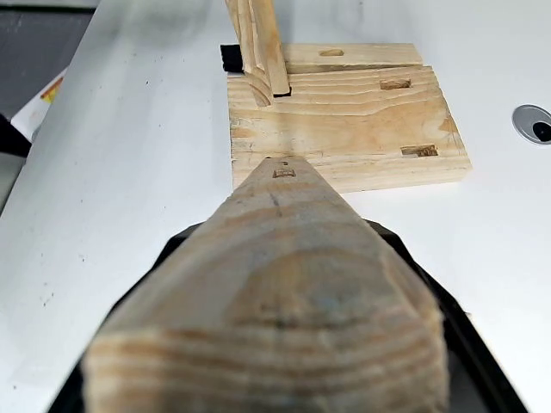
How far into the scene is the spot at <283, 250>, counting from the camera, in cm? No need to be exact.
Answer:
roughly 6 cm
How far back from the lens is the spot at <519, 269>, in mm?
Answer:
roughly 252 mm
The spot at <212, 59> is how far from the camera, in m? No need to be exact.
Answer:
roughly 0.33 m
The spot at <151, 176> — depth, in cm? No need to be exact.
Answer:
roughly 27 cm
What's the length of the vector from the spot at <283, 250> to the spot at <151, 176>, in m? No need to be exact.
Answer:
roughly 0.25 m
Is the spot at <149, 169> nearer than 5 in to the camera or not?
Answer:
no
